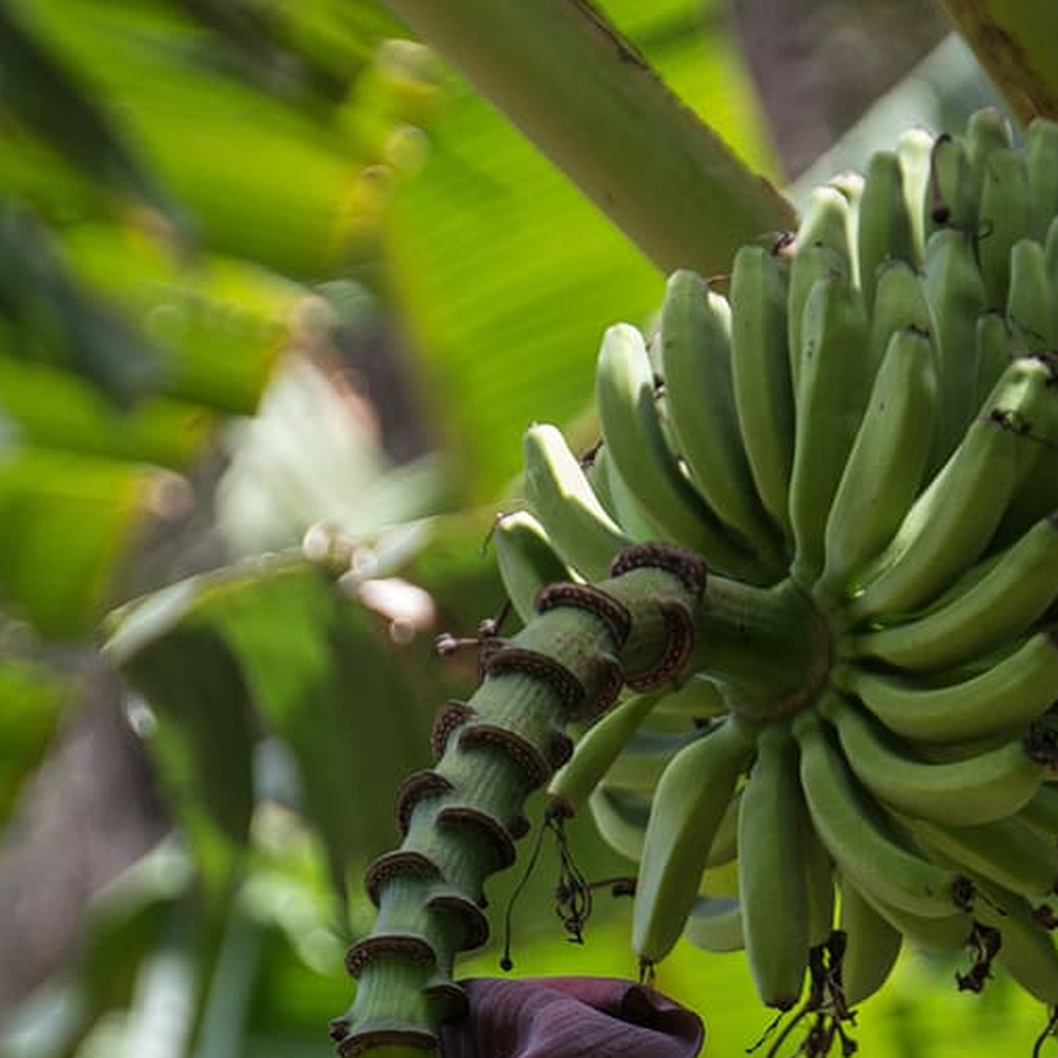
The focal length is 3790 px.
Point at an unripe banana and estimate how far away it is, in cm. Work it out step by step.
Location: (825, 412)
Endpoints: (802, 581), (839, 278)
Span in the image = √((839 - 802)² + (581 - 278)²) = 305 px
Real span ≈ 10.9 cm
Distance = focal length × real span / span in the image = 3790 × 10.9 / 305 = 135.4 cm
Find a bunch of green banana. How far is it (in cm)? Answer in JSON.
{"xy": [996, 568], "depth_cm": 131.1}
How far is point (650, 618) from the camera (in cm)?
124.1
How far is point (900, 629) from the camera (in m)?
1.34
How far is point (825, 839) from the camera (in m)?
1.35
